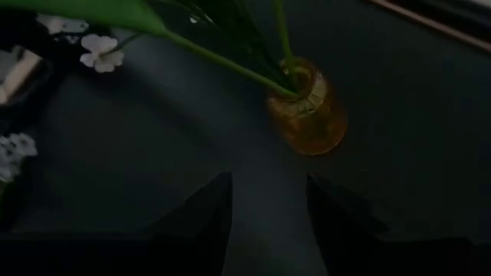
Which way should you move, and how far in each direction, so you point directly at the green stem at pixel (x=288, y=62)? (Unit: centimetres)
Answer:
2 to the right; 4 up
Would you say the leaf at pixel (x=126, y=14) is left or right of the gripper?
Answer:
left
How far is it, along the gripper's heading, from the fingertips to the green stem at pixel (x=288, y=62)? (Unit: centimetres)
Answer:
9
I need the approach-axis distance from the fingertips to the leaf at pixel (x=126, y=14). (Unit: centimetres)
Answer:
2
Hand frame: the leaf at pixel (x=126, y=14)'s up/down offset from the tool axis? (Unit: centimetres)
Answer:
7 up
